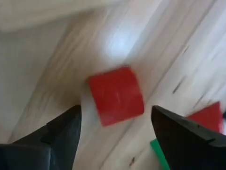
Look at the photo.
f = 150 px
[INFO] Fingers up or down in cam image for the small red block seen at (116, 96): Up
